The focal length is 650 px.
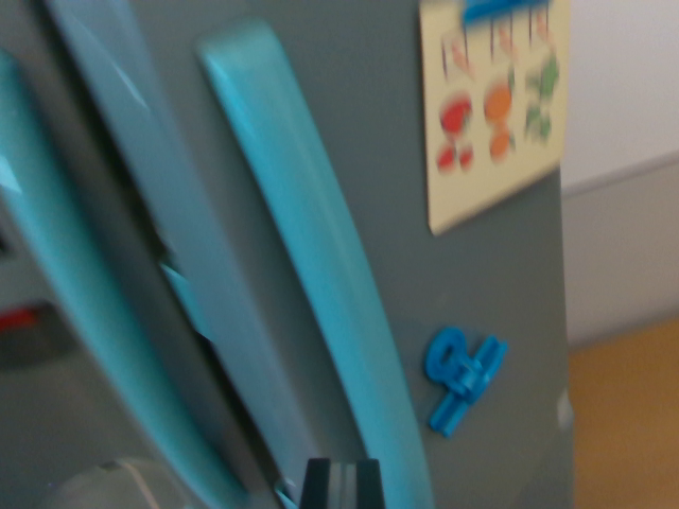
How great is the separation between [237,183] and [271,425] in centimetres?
10.7

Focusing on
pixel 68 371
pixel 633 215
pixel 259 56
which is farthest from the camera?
pixel 633 215

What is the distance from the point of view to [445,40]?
20.0 centimetres

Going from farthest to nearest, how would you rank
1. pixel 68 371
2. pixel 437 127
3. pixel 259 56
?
pixel 68 371, pixel 437 127, pixel 259 56

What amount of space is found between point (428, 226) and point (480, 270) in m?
0.045

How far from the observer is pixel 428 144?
21.0 cm

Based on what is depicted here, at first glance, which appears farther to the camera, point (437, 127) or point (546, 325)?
point (546, 325)

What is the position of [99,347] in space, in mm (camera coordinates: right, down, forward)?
(-89, 31, 236)

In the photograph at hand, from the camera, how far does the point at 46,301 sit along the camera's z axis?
245 mm

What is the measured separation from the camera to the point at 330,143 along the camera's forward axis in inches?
7.15

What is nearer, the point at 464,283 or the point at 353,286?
the point at 353,286

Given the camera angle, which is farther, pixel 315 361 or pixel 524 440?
pixel 524 440

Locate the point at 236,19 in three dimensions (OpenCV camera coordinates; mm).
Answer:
(-25, -56, 151)

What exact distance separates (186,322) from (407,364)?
3.57 inches

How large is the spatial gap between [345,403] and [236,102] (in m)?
0.105

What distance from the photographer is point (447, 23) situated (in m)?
0.198

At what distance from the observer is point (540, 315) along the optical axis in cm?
31.3

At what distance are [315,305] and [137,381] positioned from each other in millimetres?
105

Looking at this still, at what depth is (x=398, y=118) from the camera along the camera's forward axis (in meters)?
0.199

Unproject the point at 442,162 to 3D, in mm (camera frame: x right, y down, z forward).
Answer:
(33, -33, 217)

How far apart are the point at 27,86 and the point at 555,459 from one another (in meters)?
0.330

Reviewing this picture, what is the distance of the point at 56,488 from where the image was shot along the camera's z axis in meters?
0.334

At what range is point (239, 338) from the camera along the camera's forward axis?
0.203m
